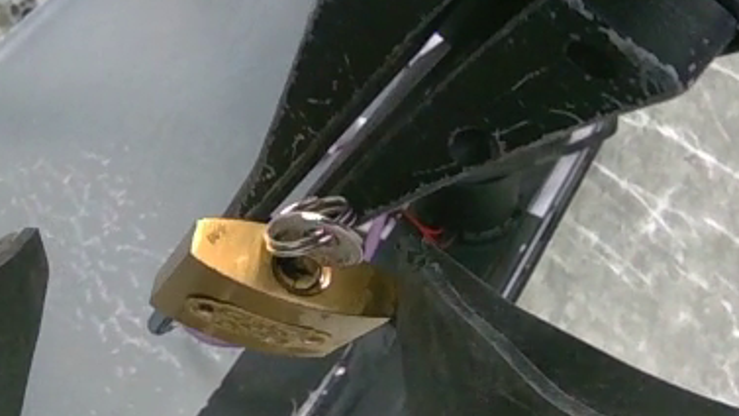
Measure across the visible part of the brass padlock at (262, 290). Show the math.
Physical span ~ 3.6 cm
Edge pixels: (173, 257), (370, 331)
Apparent span = sqrt((370 - 173)**2 + (331 - 257)**2) = 210 px
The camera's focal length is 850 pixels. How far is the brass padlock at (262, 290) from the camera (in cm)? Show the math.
Depth = focal length * physical span / apparent span = 850 * 3.6 / 210 = 14.6 cm
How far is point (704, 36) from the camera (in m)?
0.11
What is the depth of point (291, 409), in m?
0.50
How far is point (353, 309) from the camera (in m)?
0.14
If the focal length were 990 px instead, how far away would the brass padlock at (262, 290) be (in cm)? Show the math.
Depth = focal length * physical span / apparent span = 990 * 3.6 / 210 = 17.0 cm
